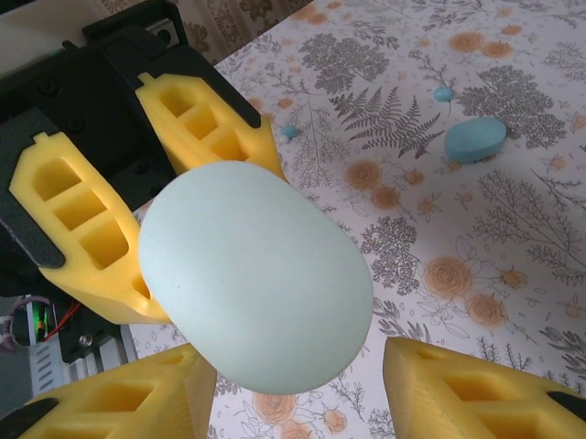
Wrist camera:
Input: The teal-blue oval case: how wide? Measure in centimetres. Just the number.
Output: 4.4
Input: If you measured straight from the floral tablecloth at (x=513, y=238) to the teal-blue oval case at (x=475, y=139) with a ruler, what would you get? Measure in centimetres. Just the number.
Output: 10.7
